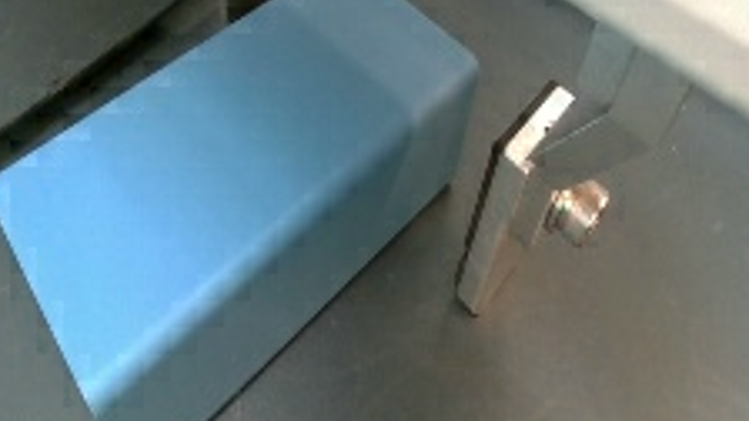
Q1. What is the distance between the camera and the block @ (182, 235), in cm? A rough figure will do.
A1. around 10 centimetres

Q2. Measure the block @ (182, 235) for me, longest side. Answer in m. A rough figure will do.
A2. around 0.10 metres

